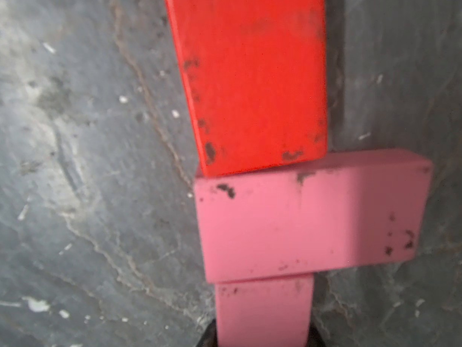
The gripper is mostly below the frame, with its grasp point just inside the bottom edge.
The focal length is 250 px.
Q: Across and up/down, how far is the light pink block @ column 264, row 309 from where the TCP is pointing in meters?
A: 0.000 metres left, 0.029 metres up
